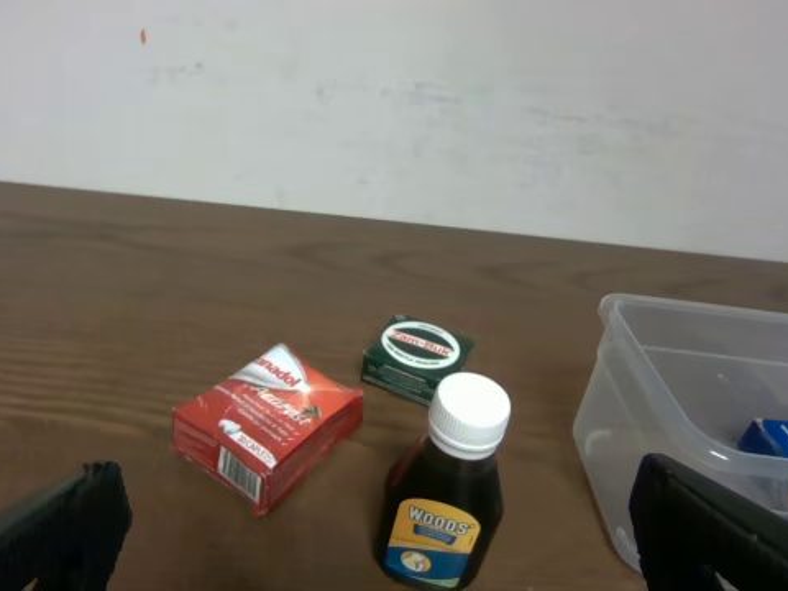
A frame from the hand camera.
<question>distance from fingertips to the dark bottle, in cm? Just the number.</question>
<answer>14.1</answer>
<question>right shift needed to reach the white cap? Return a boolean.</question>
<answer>true</answer>
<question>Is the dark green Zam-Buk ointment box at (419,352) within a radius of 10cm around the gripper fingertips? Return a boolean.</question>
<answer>false</answer>
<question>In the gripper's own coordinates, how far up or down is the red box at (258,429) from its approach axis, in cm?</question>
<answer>down by 11.4</answer>
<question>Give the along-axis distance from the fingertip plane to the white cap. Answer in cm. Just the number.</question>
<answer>9.4</answer>
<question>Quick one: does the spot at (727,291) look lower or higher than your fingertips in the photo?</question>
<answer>higher</answer>
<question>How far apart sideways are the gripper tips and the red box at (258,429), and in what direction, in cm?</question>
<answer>left by 5.7</answer>
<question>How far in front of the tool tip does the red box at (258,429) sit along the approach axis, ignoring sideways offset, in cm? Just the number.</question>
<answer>15.0</answer>
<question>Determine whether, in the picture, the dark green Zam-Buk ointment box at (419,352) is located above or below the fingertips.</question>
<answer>above</answer>
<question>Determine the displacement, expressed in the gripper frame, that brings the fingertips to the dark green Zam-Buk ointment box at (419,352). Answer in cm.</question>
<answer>right by 3.6, down by 12.6, forward by 24.6</answer>
